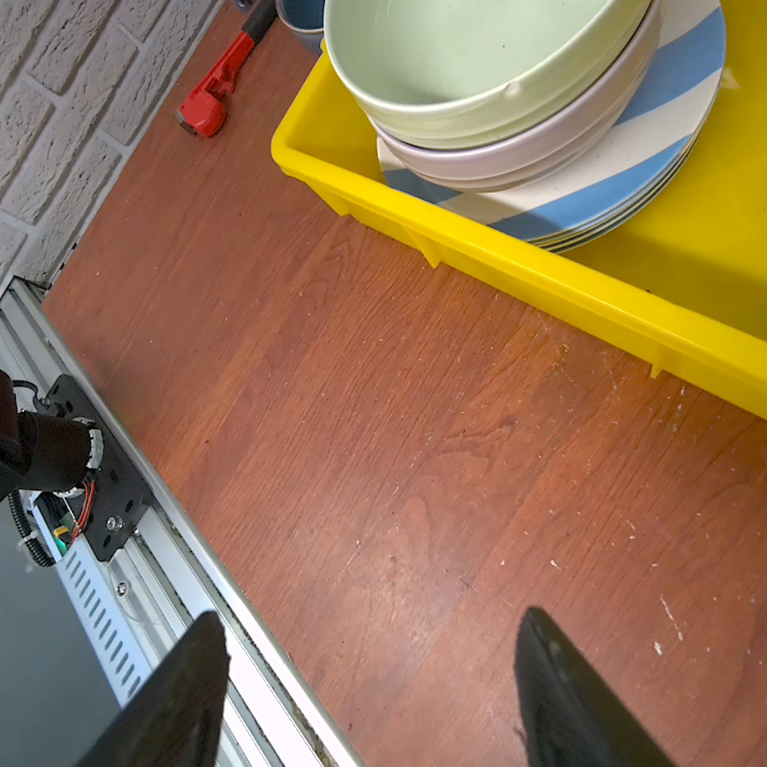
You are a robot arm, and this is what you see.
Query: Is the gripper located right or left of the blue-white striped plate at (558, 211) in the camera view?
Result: Left.
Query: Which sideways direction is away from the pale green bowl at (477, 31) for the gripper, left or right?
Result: Left.
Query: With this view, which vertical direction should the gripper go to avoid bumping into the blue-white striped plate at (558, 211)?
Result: Down.
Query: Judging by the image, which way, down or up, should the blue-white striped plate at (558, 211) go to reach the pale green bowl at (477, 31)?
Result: Up.
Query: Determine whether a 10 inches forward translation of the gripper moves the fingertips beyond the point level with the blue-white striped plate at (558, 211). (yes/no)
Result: Yes.
